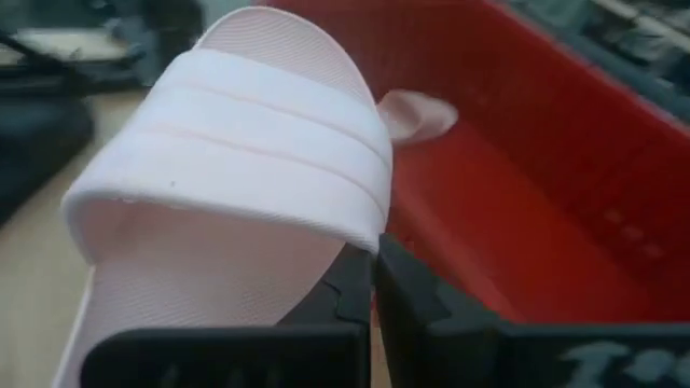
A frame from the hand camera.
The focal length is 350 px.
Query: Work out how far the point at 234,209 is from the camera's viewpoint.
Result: about 3.9 in
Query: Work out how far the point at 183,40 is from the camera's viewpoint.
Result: about 22.0 in
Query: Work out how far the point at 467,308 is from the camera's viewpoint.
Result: about 2.4 in
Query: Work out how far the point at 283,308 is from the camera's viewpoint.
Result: about 5.6 in
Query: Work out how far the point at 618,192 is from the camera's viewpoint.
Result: about 20.6 in
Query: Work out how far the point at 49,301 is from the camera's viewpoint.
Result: about 13.6 in
